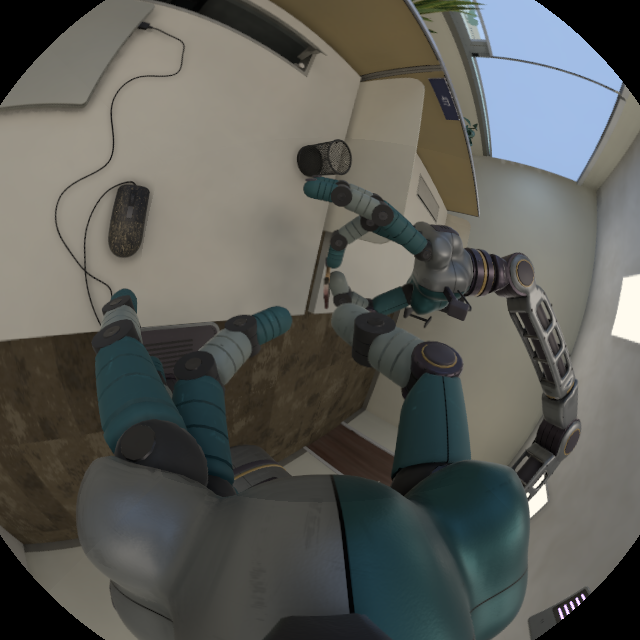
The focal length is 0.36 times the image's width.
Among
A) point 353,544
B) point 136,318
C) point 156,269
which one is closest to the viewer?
point 353,544

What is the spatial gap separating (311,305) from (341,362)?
1.977 metres

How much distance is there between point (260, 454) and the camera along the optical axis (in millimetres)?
542

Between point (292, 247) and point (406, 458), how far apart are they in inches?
20.19

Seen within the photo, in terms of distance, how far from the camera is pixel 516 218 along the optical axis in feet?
6.745

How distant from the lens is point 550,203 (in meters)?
1.670

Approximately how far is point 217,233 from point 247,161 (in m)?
0.154

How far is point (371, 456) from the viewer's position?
2696 mm

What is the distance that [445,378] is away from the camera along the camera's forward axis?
0.359 feet

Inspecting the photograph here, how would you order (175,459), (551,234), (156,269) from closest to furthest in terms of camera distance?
(175,459) → (156,269) → (551,234)

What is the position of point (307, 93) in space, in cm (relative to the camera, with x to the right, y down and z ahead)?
(-3.0, -53.6, 36.3)

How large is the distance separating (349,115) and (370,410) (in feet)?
12.913

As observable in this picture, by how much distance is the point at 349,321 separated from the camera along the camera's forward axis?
178 millimetres

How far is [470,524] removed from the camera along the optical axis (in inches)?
1.22

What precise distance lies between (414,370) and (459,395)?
33 mm

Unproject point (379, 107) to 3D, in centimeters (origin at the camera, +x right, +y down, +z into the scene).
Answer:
(16.4, -58.7, 43.6)

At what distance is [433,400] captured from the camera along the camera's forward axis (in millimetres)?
98

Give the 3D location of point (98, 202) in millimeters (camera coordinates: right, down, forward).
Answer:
(-322, -171, 195)

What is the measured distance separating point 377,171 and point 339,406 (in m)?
2.959

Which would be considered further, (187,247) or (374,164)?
(374,164)

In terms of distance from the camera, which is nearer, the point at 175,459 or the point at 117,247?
the point at 175,459

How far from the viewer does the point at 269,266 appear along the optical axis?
1.633 feet

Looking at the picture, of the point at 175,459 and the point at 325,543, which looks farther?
the point at 175,459
